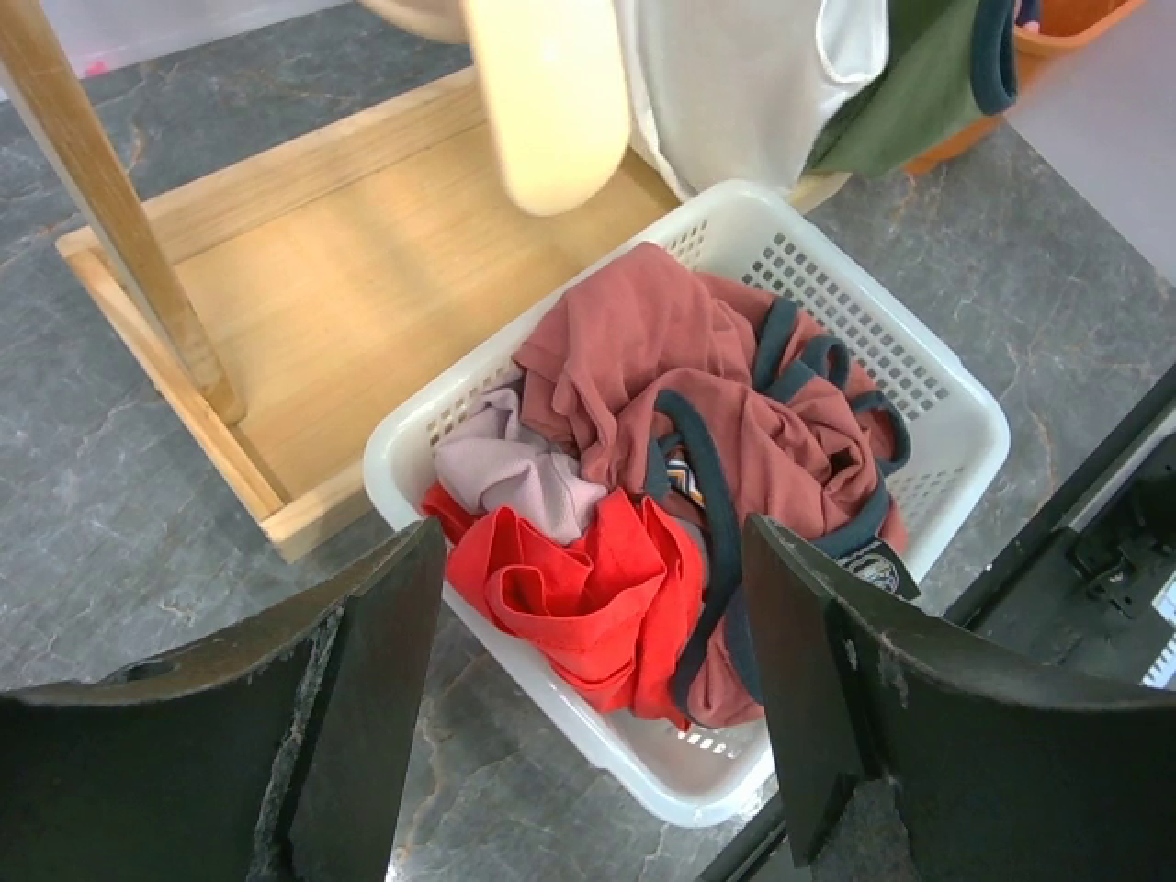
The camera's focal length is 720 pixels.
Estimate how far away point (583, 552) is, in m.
0.373
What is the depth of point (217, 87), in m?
0.559
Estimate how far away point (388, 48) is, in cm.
61.4
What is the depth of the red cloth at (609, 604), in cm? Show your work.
Actual span ≈ 12.8 cm
Edges: (454, 586), (697, 615)
Span in the image = √((697 - 454)² + (615 - 586)²) = 245 px
Distance = focal length · actual span / span in the image = 720 · 12.8 / 245 = 37.6 cm
